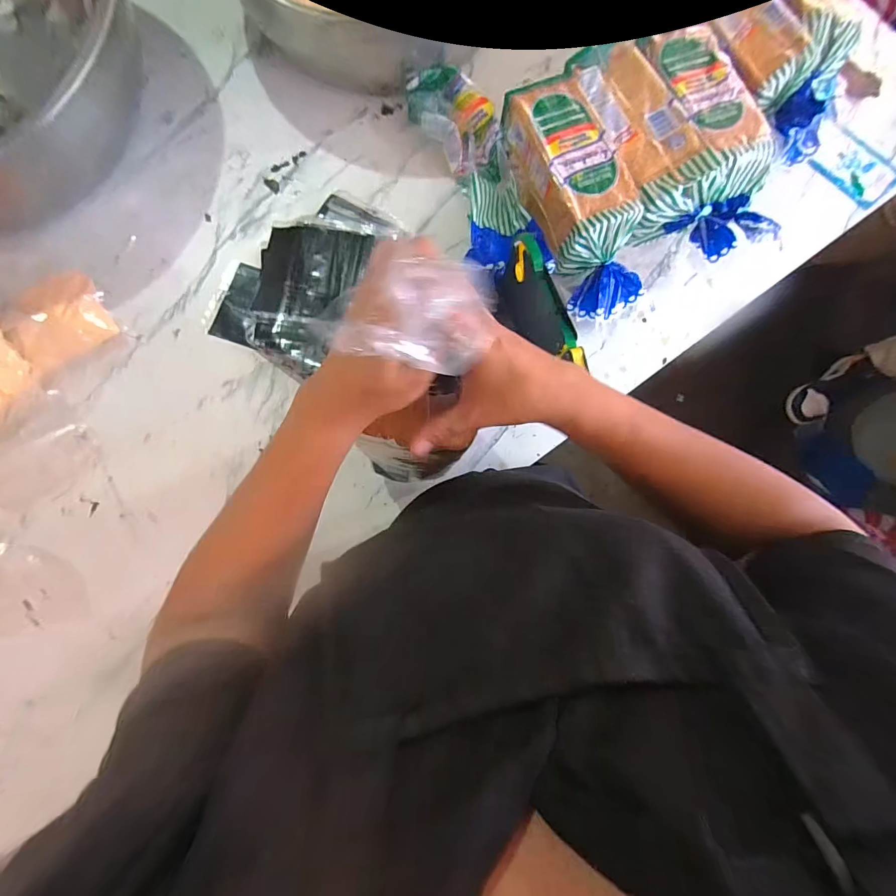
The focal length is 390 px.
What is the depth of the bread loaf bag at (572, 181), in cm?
60.2
